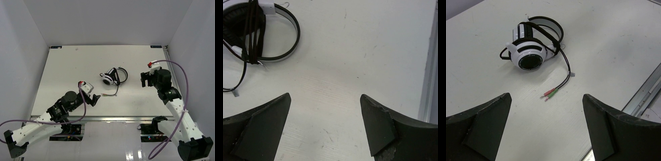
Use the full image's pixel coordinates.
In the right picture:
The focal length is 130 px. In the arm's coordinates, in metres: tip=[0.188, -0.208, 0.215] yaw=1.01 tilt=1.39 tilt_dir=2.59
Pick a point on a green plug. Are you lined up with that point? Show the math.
Green plug: at (550, 95)
Going straight down, the gripper lands at: (551, 127)
Error right in the picture ≈ -0.004 m
Error up in the picture ≈ 0.085 m
Picture right, in the arm's axes = (cos(yaw), sin(yaw)) = (cos(1.01), sin(1.01)) = (0.532, 0.847)
Picture up, in the arm's axes = (-sin(yaw), cos(yaw)) = (-0.847, 0.532)
Move = error right × picture right + error up × picture up = -0.004 × (0.532, 0.847) + 0.085 × (-0.847, 0.532) = (-0.074, 0.042) m
Goal = tip + move = (0.188, -0.208) + (-0.074, 0.042) = (0.114, -0.166) m
Distance to move = √((-0.074)² + 0.042²) = 0.085 m
Lined up (within 0.02 m)? 0.085 ≥ 0.02, so no
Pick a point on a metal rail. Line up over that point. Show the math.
Metal rail: at (644, 94)
Going straight down, the gripper lands at: (551, 127)
Error right in the picture ≈ 0.250 m
Error up in the picture ≈ 0.086 m
Picture right, in the arm's axes = (cos(yaw), sin(yaw)) = (cos(1.01), sin(1.01)) = (0.532, 0.847)
Picture up, in the arm's axes = (-sin(yaw), cos(yaw)) = (-0.847, 0.532)
Move = error right × picture right + error up × picture up = 0.250 × (0.532, 0.847) + 0.086 × (-0.847, 0.532) = (0.060, 0.258) m
Goal = tip + move = (0.188, -0.208) + (0.060, 0.258) = (0.248, 0.050) m
Distance to move = √(0.060² + 0.258²) = 0.265 m
Lined up before the move (within 0.02 m)? 0.265 ≥ 0.02, so no
